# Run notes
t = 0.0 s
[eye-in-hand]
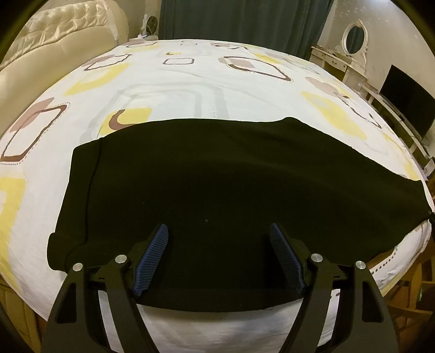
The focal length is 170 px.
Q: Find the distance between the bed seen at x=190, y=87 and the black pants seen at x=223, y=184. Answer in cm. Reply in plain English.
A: I get 27.6 centimetres.
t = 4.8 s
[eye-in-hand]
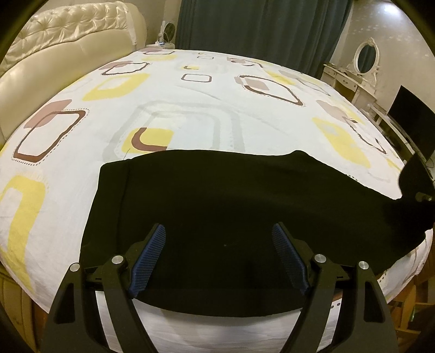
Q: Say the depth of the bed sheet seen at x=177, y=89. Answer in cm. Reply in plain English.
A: Looks like 42.7 centimetres.
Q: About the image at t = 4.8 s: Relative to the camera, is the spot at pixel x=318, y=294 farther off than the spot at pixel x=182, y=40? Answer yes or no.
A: No.
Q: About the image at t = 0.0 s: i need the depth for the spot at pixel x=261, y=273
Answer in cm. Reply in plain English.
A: Depth: 10.5 centimetres.
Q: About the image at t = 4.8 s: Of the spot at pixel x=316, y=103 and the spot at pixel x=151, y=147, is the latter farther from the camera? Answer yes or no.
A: No.
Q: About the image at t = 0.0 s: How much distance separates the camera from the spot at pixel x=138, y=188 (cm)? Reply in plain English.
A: It's 13.7 centimetres away.
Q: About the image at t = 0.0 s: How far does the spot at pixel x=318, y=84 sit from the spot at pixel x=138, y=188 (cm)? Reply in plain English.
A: Looks like 77.9 centimetres.
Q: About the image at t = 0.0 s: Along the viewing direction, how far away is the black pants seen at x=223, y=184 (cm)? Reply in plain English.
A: 14.8 centimetres, roughly.
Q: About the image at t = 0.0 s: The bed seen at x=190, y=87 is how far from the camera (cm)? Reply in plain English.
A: Its depth is about 31.8 centimetres.
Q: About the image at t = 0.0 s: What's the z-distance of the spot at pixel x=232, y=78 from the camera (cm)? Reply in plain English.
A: 38.3 centimetres from the camera.
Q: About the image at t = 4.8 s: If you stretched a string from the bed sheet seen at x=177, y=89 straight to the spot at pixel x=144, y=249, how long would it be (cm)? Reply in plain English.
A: roughly 46.8 centimetres
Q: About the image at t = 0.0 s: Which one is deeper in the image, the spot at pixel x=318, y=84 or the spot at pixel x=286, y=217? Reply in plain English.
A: The spot at pixel x=318, y=84 lies farther out.
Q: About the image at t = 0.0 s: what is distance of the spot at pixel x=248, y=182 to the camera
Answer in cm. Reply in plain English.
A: Roughly 15.2 centimetres.
